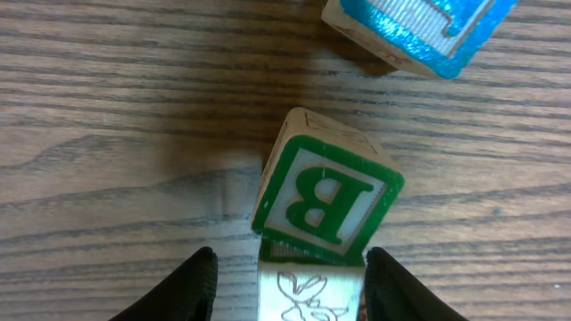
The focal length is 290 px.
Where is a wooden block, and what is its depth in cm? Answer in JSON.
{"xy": [310, 289], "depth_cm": 7.9}
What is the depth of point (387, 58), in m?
0.076
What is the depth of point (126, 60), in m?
0.089
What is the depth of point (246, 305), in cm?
12.4
